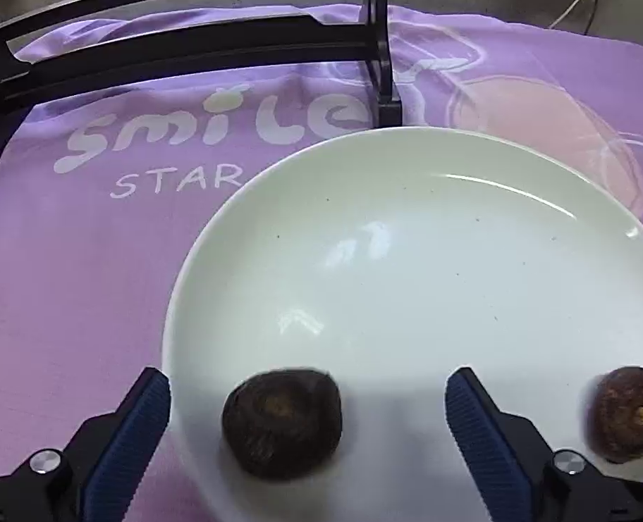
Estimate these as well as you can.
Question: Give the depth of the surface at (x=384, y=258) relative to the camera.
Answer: The camera is 22.0 cm from the surface at (x=384, y=258).

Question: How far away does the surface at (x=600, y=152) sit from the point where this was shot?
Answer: Approximately 26.9 cm.

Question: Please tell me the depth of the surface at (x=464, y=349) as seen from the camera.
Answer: Roughly 18.8 cm from the viewpoint.

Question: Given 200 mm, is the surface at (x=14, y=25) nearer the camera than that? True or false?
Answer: False.

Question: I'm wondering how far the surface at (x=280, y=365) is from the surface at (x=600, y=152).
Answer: About 27.4 cm apart.

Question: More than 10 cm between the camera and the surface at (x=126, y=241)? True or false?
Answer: True.

